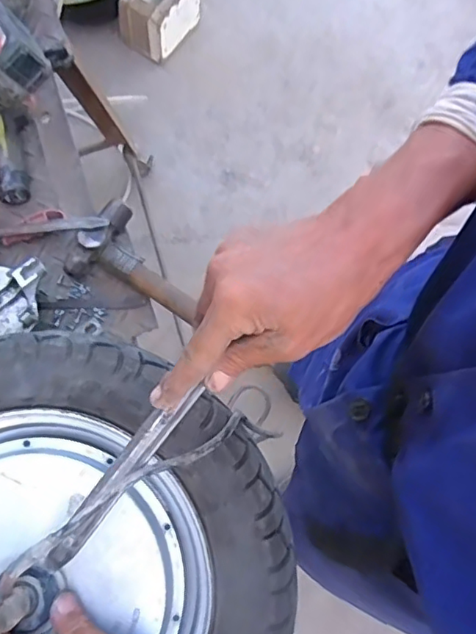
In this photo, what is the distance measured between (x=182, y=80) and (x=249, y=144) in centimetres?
27.5

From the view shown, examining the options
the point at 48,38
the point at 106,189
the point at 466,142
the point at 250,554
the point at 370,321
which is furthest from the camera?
the point at 106,189

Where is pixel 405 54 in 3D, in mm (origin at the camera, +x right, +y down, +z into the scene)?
(578, -904, 2108)

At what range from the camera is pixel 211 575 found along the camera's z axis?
1.393 feet

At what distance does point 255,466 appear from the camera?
0.43 meters

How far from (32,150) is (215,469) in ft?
2.17

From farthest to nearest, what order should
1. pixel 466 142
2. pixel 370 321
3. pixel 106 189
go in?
1. pixel 106 189
2. pixel 370 321
3. pixel 466 142

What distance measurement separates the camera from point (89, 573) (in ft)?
1.35

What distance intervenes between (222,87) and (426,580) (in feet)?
5.62

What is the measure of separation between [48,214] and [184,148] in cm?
106.5

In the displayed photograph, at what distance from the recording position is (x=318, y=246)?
0.33 metres

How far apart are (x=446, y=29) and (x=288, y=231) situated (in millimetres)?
2155

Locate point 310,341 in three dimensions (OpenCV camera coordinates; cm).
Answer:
(4.2, 1.5, 33.9)

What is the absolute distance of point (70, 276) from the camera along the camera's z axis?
817 mm

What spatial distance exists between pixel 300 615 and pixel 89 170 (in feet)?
4.60

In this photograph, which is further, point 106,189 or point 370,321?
point 106,189

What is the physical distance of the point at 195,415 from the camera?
438 mm

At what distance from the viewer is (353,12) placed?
7.010 ft

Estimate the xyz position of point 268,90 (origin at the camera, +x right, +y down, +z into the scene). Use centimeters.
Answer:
(9.4, -72.1, 191.0)

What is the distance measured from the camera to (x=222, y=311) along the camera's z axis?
0.32 meters

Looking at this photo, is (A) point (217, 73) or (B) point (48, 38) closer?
(B) point (48, 38)

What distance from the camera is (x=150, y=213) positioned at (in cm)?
162.2
